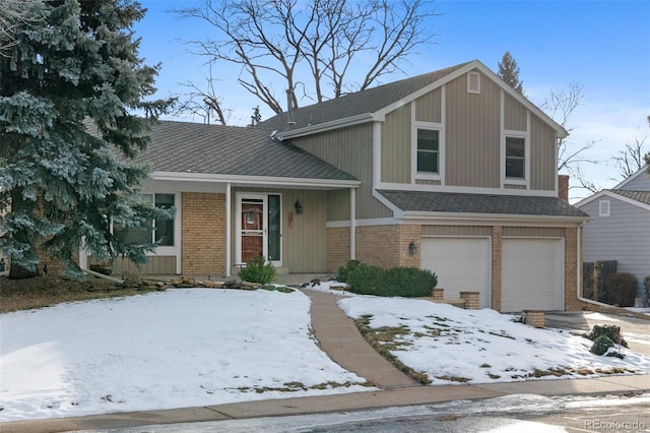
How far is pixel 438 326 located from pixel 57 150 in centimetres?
831

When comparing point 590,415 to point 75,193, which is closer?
point 590,415

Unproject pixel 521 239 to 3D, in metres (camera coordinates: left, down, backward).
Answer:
(-5.76, 0.67, -22.70)

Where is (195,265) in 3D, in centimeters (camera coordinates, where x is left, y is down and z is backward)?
(357, 136, -2138)

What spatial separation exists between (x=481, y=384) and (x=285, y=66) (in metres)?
31.3

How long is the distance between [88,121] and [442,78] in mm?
10277

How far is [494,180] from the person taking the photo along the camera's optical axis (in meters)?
23.5

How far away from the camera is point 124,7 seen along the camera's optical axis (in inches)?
651

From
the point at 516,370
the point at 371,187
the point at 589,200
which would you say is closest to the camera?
the point at 516,370

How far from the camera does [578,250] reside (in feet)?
77.3

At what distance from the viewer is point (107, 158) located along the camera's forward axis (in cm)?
1585

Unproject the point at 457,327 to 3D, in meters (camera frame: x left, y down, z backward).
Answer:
(-2.59, 2.17, -15.12)

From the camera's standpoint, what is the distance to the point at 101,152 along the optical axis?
16.1 meters

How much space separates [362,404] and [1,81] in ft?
35.0

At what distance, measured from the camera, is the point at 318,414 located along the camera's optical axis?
9.52 meters

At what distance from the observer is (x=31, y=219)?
1525 centimetres

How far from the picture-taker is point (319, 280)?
70.0ft

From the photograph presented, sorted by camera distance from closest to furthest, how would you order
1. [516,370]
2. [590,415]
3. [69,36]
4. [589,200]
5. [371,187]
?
[590,415]
[516,370]
[69,36]
[371,187]
[589,200]

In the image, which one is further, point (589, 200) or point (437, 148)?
point (589, 200)

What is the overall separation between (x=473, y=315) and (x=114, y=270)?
953 centimetres

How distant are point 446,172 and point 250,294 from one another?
845 centimetres

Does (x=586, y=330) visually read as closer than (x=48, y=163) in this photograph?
No

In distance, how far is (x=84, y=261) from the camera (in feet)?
61.1
